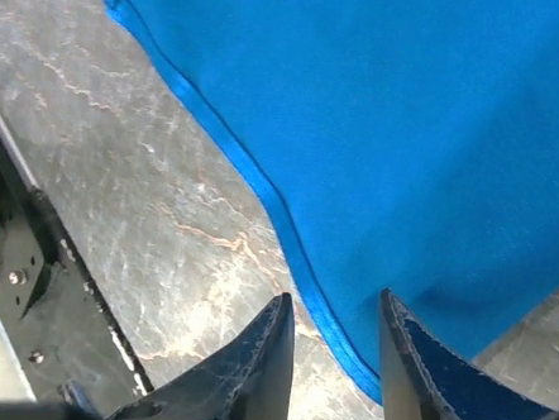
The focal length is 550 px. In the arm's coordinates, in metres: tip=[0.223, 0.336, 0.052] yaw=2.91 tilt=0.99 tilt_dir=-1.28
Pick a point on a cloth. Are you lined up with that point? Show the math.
Cloth: at (460, 98)
Going straight down, the gripper lands at: (414, 286)
Error right in the image ≈ 0.018 m
Error up in the image ≈ 0.060 m
Image right, in the arm's axes = (cos(yaw), sin(yaw)) = (cos(2.91), sin(2.91)) = (-0.973, 0.230)
Image up, in the arm's axes = (-sin(yaw), cos(yaw)) = (-0.230, -0.973)
Move = error right * image right + error up * image up = 0.018 * (-0.973, 0.230) + 0.060 * (-0.230, -0.973) = (-0.031, -0.054) m
New position = tip + move = (0.223, 0.336) + (-0.031, -0.054) = (0.192, 0.282) m
Distance to move = sqrt((-0.031)^2 + (-0.054)^2) = 0.062 m
Lined up (within 0.02 m)? 0.062 >= 0.02, so no
